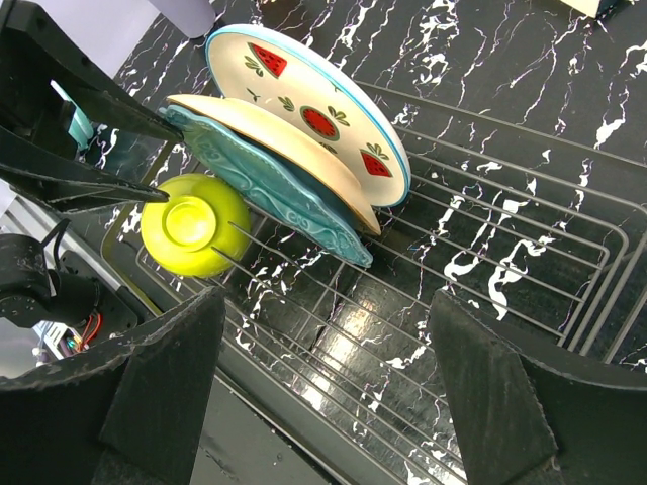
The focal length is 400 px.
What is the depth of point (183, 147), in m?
0.555
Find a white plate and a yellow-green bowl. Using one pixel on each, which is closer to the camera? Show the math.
White plate: at (259, 66), depth ≈ 31.6 cm
Yellow-green bowl: at (183, 227), depth ≈ 36.4 cm
Compare the depths: 31.6 < 36.4
Closer to the camera: white plate
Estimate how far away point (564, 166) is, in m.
0.356
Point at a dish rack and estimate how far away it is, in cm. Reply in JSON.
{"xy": [536, 236], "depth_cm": 34.6}
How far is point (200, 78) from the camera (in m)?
0.591
